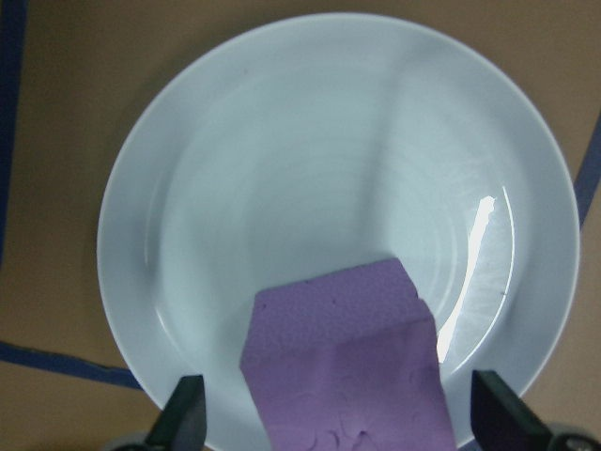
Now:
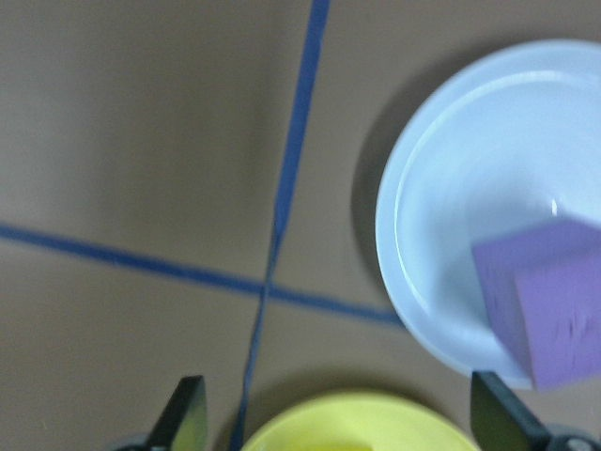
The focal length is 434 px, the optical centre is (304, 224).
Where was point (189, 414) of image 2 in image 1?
on the gripper
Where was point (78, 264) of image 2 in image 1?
out of view
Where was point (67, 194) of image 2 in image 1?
out of view
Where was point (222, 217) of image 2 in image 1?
out of view
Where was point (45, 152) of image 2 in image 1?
out of view
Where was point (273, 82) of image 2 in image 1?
out of view
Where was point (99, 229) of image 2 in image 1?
out of view
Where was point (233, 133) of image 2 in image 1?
out of view
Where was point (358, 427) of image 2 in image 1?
out of view
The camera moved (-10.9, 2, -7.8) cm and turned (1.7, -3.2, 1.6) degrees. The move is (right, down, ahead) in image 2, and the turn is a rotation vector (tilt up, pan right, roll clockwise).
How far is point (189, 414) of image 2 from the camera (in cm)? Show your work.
Same point in image 1: it moves with the camera, so can't triangulate
Depth: about 12.6 cm
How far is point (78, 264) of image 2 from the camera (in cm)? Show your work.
Same point in image 1: out of view, so can't triangulate
Depth: about 28.2 cm
